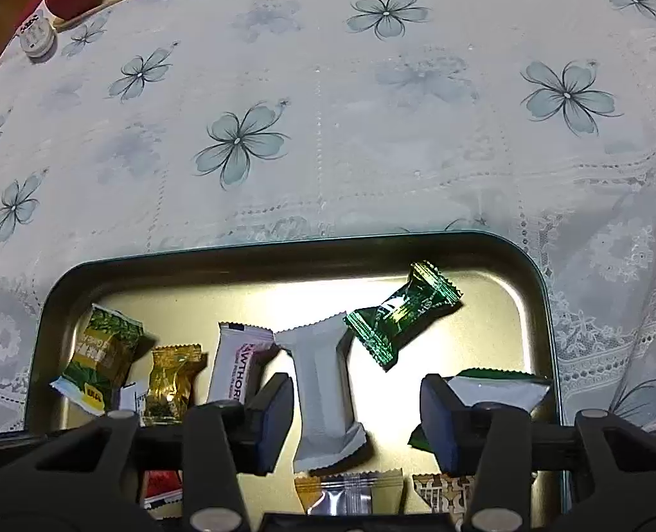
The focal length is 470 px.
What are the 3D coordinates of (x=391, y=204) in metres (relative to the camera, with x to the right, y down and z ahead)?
(0.040, -0.039, 0.304)

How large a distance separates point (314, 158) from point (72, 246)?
21.1 centimetres

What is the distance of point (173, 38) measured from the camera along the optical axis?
45.8 centimetres

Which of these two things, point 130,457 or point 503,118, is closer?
point 130,457

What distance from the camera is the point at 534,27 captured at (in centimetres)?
35.0

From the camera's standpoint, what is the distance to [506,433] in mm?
82

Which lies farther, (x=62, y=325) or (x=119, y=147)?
(x=119, y=147)

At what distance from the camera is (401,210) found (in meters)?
0.301

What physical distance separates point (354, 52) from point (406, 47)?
0.145ft

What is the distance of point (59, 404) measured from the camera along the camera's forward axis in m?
0.285

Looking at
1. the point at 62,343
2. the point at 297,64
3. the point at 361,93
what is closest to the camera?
the point at 62,343

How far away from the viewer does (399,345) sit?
0.258m

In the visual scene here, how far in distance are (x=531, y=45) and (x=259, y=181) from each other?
0.247 meters

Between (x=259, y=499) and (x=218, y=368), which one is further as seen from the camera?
(x=218, y=368)

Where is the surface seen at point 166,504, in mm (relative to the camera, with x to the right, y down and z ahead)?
(-93, 133, 236)

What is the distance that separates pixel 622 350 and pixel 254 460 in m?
0.231

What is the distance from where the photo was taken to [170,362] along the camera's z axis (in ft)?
0.902

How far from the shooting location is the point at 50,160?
1.380 feet

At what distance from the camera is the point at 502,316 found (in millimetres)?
250

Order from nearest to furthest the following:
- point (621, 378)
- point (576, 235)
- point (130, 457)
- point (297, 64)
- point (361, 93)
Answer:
point (130, 457) < point (621, 378) < point (576, 235) < point (361, 93) < point (297, 64)

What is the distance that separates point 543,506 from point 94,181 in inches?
16.05

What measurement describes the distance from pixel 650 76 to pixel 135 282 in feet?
1.386

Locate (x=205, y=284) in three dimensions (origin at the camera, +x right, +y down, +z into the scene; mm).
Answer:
(-78, 12, 300)
